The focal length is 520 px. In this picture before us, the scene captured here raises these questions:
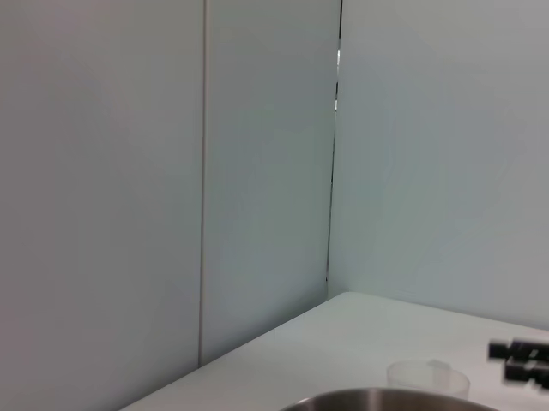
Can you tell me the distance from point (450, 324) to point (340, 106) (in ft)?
1.361

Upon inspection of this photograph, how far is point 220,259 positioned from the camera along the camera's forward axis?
67.1cm

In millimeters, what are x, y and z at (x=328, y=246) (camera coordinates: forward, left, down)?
(984, -112, 74)

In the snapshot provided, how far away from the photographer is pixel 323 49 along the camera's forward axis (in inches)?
34.48

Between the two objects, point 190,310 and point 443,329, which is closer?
point 190,310

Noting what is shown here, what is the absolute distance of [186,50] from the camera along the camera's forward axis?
0.580 meters

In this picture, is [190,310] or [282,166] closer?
[190,310]

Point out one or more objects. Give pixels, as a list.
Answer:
- cup (427, 378)

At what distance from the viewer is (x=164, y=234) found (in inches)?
22.68

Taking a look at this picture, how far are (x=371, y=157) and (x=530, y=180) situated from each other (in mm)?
252

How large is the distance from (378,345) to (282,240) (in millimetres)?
212

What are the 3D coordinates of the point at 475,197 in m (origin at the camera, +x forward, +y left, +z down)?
(0.849, -0.334, -0.016)

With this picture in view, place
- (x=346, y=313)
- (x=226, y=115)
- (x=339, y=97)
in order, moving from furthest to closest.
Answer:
(x=339, y=97)
(x=346, y=313)
(x=226, y=115)

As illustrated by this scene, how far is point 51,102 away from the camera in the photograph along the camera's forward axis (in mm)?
442

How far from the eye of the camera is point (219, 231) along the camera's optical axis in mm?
663

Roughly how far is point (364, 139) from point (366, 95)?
7.6 cm

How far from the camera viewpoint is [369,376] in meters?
0.630

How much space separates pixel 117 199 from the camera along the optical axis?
1.686 ft
